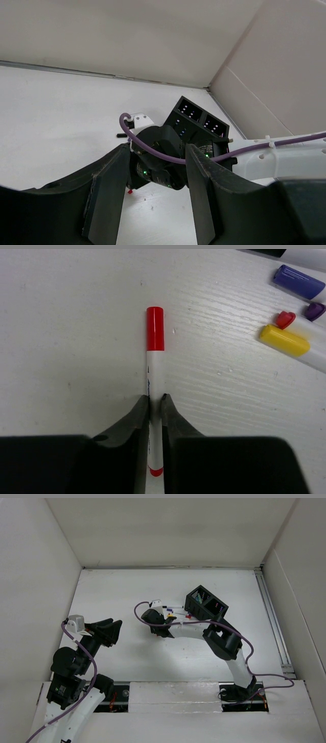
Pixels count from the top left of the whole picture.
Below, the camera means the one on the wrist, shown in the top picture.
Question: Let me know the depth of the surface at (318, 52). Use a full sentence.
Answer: The surface at (318, 52) is at a depth of 27.9 inches.

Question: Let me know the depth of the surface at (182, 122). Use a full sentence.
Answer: The surface at (182, 122) is at a depth of 23.3 inches.

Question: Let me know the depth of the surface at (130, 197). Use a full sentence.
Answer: The surface at (130, 197) is at a depth of 18.9 inches.

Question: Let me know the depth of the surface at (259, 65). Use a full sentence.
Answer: The surface at (259, 65) is at a depth of 35.4 inches.

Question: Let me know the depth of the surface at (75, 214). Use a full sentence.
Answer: The surface at (75, 214) is at a depth of 2.5 inches.

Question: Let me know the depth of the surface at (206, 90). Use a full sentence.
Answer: The surface at (206, 90) is at a depth of 43.5 inches.

